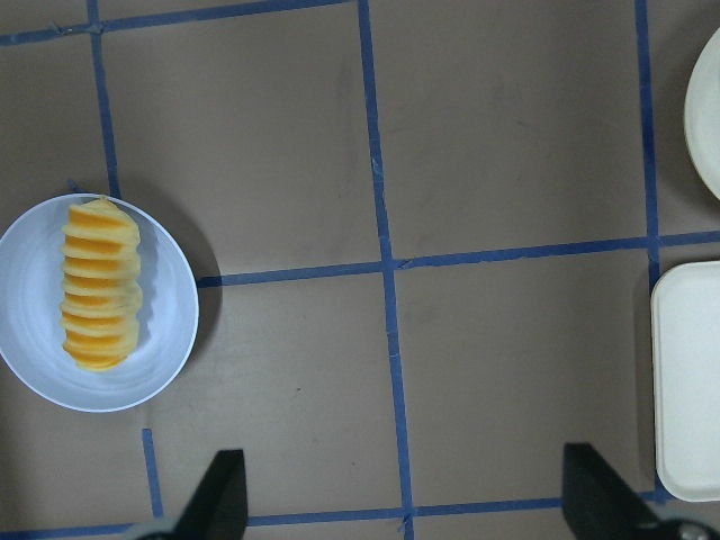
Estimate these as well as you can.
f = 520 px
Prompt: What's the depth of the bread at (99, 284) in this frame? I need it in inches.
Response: roughly 17.7 inches

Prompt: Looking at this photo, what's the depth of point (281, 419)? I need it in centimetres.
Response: roughly 50.0 centimetres

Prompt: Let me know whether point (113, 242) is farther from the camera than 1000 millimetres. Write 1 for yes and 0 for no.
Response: 0

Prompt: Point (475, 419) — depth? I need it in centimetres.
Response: roughly 49.0 centimetres

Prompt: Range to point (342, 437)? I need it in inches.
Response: roughly 19.6 inches

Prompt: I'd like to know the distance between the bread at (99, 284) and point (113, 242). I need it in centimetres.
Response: roughly 3.8 centimetres

